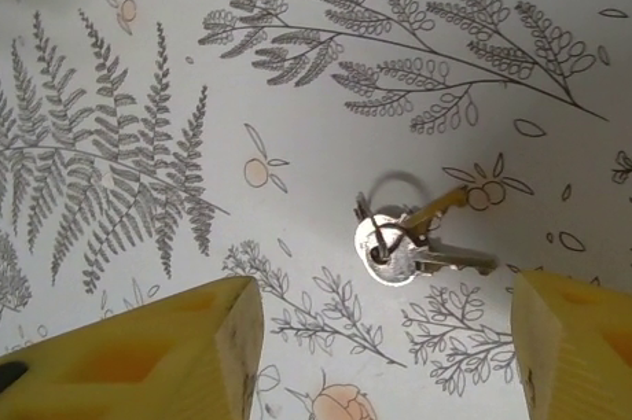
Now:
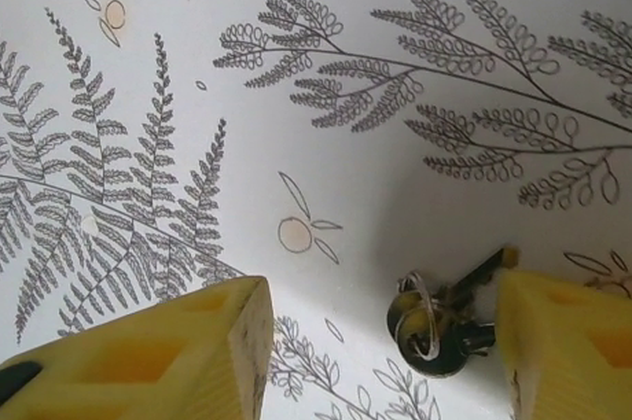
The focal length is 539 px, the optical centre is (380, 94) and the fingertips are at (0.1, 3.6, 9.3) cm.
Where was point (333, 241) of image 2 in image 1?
[283, 175]
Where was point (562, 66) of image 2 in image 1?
[436, 23]
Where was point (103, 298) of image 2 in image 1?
[117, 240]
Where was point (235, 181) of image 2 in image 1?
[213, 134]
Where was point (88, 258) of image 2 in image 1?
[106, 208]
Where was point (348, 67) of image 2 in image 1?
[291, 37]
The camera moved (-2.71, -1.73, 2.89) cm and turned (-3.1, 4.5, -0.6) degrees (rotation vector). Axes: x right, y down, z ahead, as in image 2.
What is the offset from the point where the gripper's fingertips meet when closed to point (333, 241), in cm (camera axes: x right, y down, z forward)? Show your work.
Same point in image 1: (283, 175)
Lens distortion: small
Without the rotation = (283, 175) rotated by (3.1, -4.5, 0.6) degrees = (239, 145)
Disparity in y = 145 - 241 = -96 px
Pixels from centre = 145 - 94 = 51 px
Depth = (focal length * move down - pixels from centre * move ahead) / disparity = (539 * (-1.73) - 51 * 2.89) / (-96) = (-932.47 - 147.39) / (-96) = -1079.86 / (-96) = 11.2 cm
Right of the camera = (x - centre x) * depth / focal length = (333 - 380) * 11.2 / 539 = -1.0 cm
Down from the camera = (y - centre y) * depth / focal length = (241 - 94) * 11.2 / 539 = 3.1 cm
From the fingertips = (right, down, depth) - fingertips = (-1.0, 3.1, 11.2) - (0.1, 3.6, 9.3) = (-1.1, -0.5, 1.9) cm
If I closed now, would that point be between the fingertips? no
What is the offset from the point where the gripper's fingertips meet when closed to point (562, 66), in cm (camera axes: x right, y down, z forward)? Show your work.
Same point in image 1: (436, 23)
Lens distortion: small
Without the rotation = (436, 23) rotated by (3.1, -4.5, 0.6) degrees = (395, -6)
Disparity in x = 395 - 562 = -167 px
Pixels from centre = 395 - 380 = 15 px
Depth = (focal length * move right - pixels from centre * move ahead) / disparity = (539 * (-2.71) - 15 * 2.89) / (-167) = (-1460.69 - 43.35) / (-167) = -1504.04 / (-167) = 9.0 cm
Right of the camera = (x - centre x) * depth / focal length = (562 - 380) * 9.0 / 539 = 3.0 cm
Down from the camera = (y - centre y) * depth / focal length = (66 - 94) * 9.0 / 539 = -0.5 cm
From the fingertips = (right, down, depth) - fingertips = (3.0, -0.5, 9.0) - (0.1, 3.6, 9.3) = (2.9, -4.1, -0.3) cm
If I closed now, would that point be between the fingertips? no
